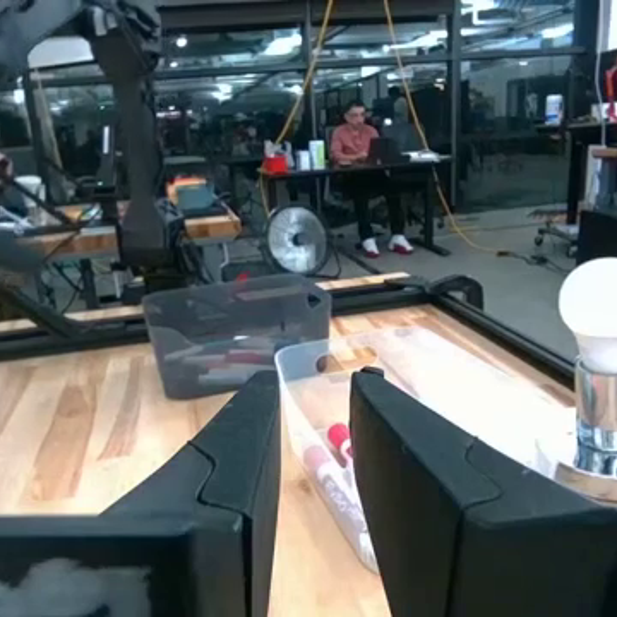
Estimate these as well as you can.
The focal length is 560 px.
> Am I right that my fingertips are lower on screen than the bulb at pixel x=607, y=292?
Yes.
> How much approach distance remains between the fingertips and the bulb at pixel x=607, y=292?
Approximately 0.242 metres.
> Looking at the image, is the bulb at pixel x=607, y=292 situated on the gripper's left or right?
Right.
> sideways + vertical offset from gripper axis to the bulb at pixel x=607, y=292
Right by 0.205 metres, down by 0.063 metres.
